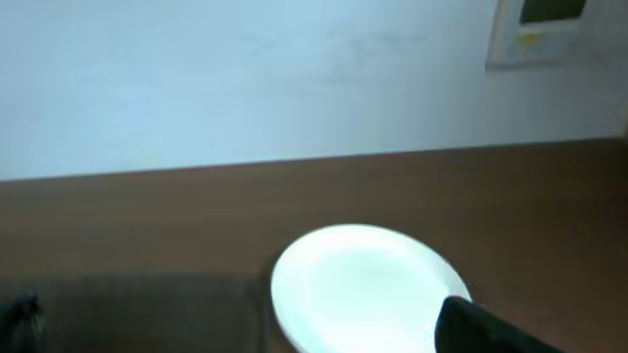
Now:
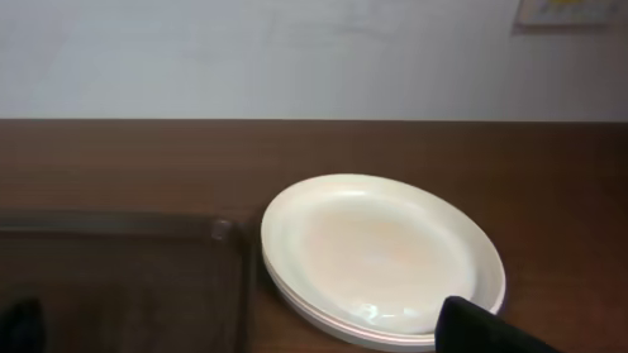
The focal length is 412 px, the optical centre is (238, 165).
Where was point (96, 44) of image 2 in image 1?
[113, 110]
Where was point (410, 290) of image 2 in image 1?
[397, 332]
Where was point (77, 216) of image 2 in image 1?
[116, 280]
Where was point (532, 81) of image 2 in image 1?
[508, 111]
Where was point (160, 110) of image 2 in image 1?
[174, 161]
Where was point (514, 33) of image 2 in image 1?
[487, 72]
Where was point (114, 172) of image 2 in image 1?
[141, 230]
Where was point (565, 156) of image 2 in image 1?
[539, 182]
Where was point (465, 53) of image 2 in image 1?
[444, 92]
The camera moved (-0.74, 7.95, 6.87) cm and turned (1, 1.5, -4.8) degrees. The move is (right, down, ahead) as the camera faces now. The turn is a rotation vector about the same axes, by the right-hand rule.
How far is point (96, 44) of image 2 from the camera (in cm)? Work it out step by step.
Match in image 1: (113, 110)
Lens distortion: small
Corrected for the turn = (113, 110) rotated by (-1, -1.5, 4.8) degrees = (106, 106)
Parallax in y = 106 - 44 = 62 px
Pixels from centre = 106 - 165 = -59 px
Depth = (focal length * move down - pixels from centre * move ahead) / parallax = (412 * 7.95 - (-59) * 6.87) / 62 = (3275.4 - (-405.33)) / 62 = 3680.73 / 62 = 59.4 cm
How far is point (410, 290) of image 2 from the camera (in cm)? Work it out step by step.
Match in image 1: (397, 332)
Lens distortion: small
Corrected for the turn = (397, 332) rotated by (-1, -1.5, 4.8) degrees = (371, 351)
Parallax in y = 351 - 290 = 61 px
Pixels from centre = 351 - 165 = 186 px
Depth = (focal length * move down - pixels from centre * move ahead) / parallax = (412 * 7.95 - 186 * 6.87) / 61 = (3275.4 - 1277.82) / 61 = 1997.58 / 61 = 32.7 cm
